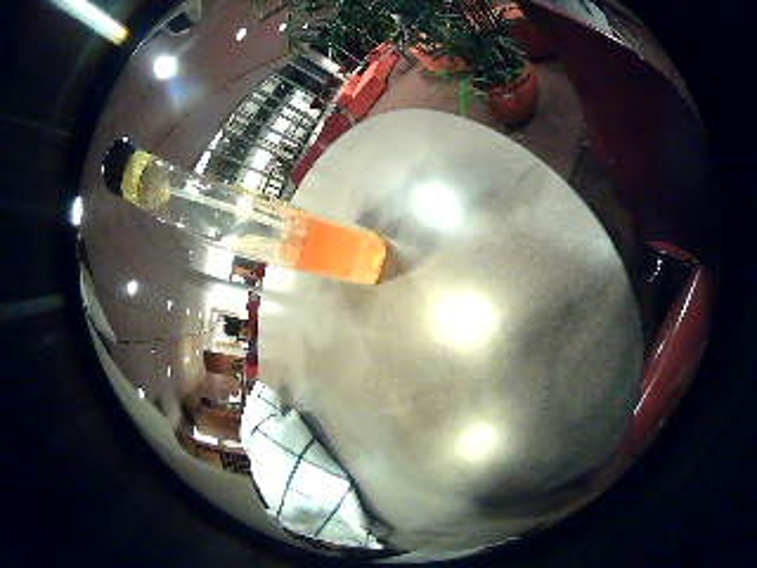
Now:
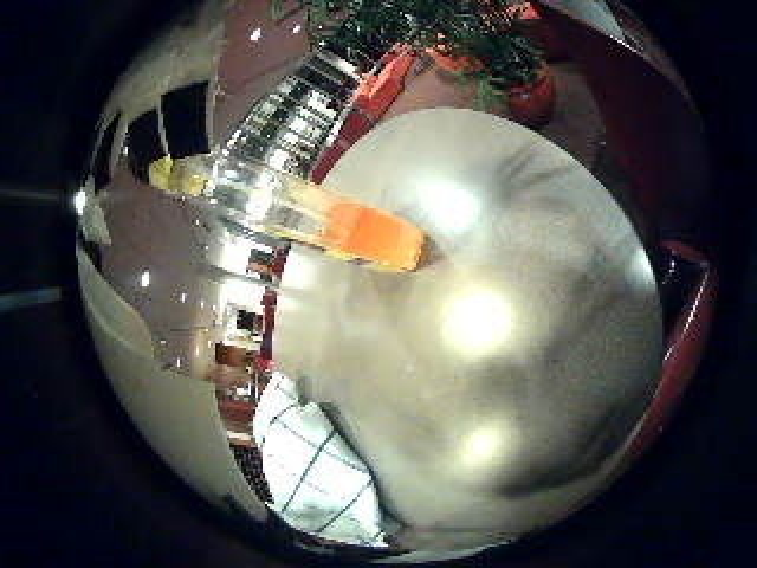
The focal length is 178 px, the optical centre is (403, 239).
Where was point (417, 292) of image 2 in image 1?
[389, 303]
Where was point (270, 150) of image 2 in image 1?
[252, 151]
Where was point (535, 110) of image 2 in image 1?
[517, 109]
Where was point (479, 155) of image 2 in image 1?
[451, 160]
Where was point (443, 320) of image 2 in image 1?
[414, 333]
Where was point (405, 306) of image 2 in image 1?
[378, 317]
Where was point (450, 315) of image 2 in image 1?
[421, 328]
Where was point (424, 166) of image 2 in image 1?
[397, 171]
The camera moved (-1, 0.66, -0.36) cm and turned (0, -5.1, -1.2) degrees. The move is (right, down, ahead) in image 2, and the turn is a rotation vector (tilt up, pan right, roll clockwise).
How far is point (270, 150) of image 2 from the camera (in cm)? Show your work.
Same point in image 1: (252, 151)
Lens distortion: too large to triangulate
Depth by eye ≈ 357.3 cm
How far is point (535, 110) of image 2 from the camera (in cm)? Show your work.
Same point in image 1: (517, 109)
Lens distortion: too large to triangulate
Depth by eye ≈ 67.9 cm
